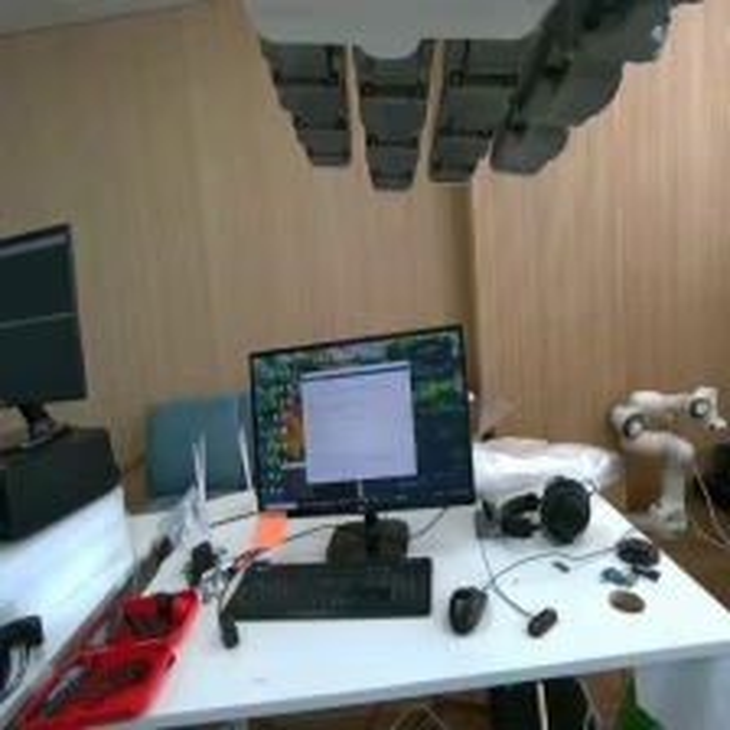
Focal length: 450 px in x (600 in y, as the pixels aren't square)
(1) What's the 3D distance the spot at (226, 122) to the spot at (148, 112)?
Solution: 0.49 meters.
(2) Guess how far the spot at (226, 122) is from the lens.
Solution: 2.73 meters.
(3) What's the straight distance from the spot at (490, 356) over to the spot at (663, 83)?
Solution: 1.54 meters.
